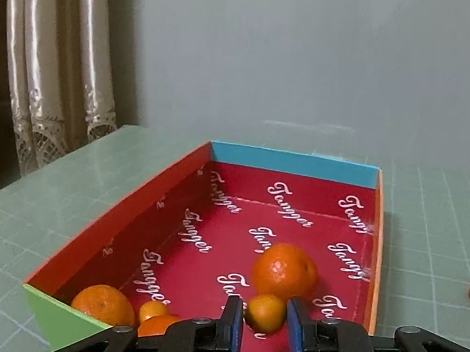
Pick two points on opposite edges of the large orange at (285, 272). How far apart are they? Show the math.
Actual size ~ 4.1 cm
Edges: (255, 262), (317, 284)
Size in pixels = sqrt((317 - 255)**2 + (284 - 262)**2) = 66 px
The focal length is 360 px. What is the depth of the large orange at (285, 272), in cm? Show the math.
Depth = focal length * actual size / size in pixels = 360 * 4.1 / 66 = 22.4 cm
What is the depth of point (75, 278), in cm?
19.4
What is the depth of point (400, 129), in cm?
52.2
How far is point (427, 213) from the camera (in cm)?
36.9
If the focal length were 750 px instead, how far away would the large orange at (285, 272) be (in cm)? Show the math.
Depth = focal length * actual size / size in pixels = 750 * 4.1 / 66 = 46.6 cm
